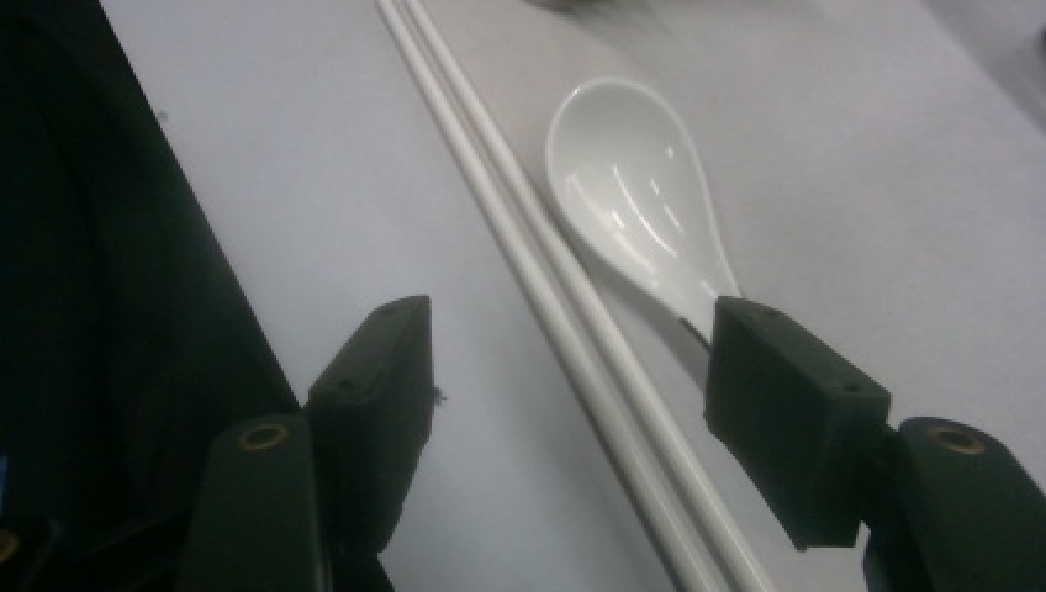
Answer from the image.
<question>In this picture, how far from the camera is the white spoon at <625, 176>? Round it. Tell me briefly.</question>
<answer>The white spoon at <625, 176> appears at a camera distance of 15cm.</answer>
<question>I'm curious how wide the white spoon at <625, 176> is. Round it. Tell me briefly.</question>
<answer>The white spoon at <625, 176> is roughly 4cm across.</answer>
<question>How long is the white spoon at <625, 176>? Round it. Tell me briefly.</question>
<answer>The physical length of the white spoon at <625, 176> comes to roughly 7cm.</answer>
